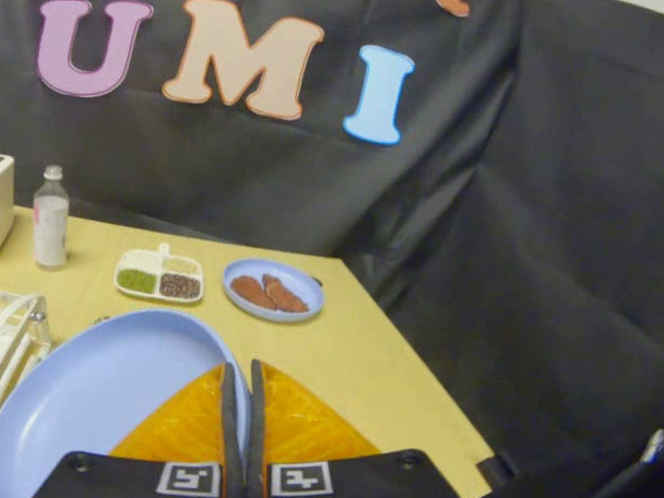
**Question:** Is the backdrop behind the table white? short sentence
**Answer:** No, the backdrop is black.

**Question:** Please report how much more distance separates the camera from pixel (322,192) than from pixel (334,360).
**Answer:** The depth offset of pixel (322,192) relative to pixel (334,360) is 14.5 inches.

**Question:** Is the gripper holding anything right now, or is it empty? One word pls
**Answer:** Empty

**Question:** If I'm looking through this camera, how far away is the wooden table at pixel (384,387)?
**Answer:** The estimated depth of the wooden table at pixel (384,387) from the camera is 19.8 inches.

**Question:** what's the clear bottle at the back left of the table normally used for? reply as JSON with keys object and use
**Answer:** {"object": "bottle", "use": "holding liquid"}

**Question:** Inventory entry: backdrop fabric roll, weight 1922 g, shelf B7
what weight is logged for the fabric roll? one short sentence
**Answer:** The fabric roll is logged at 1922 g.

